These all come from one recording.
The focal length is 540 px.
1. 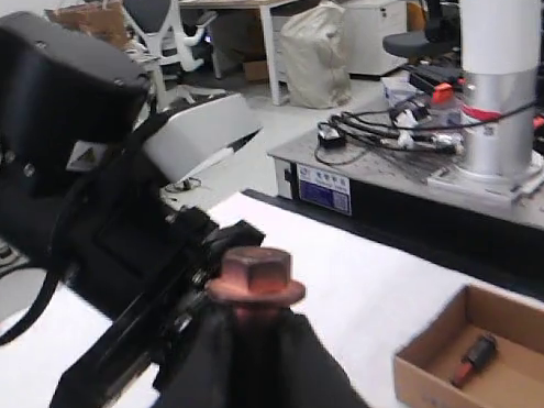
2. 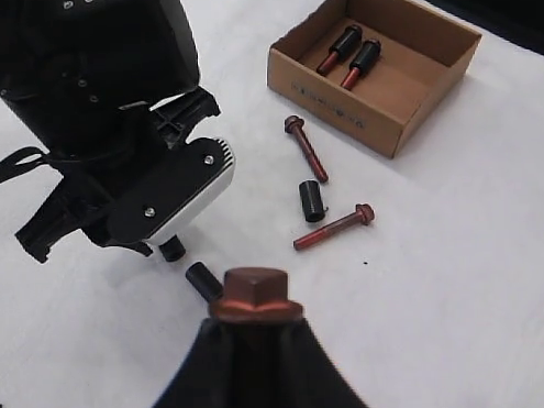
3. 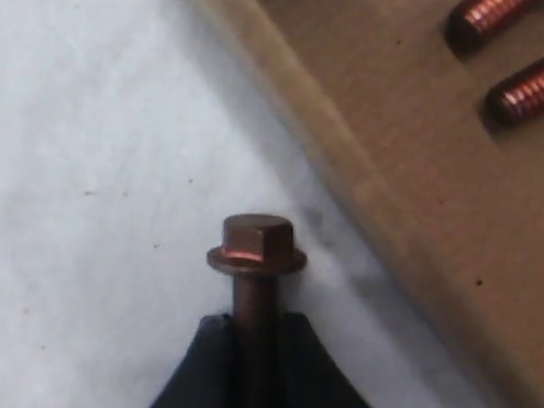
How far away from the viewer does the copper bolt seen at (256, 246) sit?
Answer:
Approximately 0.10 m.
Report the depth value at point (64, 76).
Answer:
It's about 0.11 m away.
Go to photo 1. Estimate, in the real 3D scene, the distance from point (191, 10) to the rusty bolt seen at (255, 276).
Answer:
Close to 4.50 m.
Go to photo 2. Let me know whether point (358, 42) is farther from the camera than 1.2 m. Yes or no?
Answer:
no
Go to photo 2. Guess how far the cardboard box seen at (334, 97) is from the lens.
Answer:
It's about 0.49 m away.
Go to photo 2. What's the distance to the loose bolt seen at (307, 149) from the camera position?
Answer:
Close to 0.49 m.
